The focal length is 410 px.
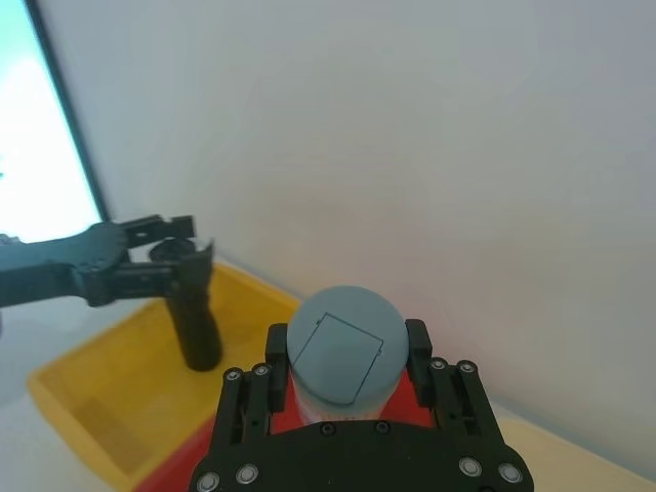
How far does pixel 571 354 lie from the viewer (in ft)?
1.242

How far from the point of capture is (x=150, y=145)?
0.643m

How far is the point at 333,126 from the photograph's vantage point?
421mm

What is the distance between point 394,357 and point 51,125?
86.3 centimetres

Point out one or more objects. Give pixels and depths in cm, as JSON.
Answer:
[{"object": "grey-capped bottle", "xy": [342, 353], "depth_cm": 15.5}]

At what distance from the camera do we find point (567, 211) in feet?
1.066

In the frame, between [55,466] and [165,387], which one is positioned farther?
[165,387]

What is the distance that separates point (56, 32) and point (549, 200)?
77.0 cm

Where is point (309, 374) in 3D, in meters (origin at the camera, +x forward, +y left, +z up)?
(0.151, 0.007, -0.048)

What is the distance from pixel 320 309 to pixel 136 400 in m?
0.371

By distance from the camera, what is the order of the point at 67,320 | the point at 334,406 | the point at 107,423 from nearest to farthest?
the point at 334,406
the point at 107,423
the point at 67,320

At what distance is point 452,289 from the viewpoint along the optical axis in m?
0.426

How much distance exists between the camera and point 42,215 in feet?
2.714

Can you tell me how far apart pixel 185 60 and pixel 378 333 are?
484mm

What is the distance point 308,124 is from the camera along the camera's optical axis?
1.442 ft

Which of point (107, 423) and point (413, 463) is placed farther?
point (107, 423)

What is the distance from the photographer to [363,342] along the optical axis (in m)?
0.157

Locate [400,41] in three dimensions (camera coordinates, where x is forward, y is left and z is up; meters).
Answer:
(0.343, -0.061, 0.174)
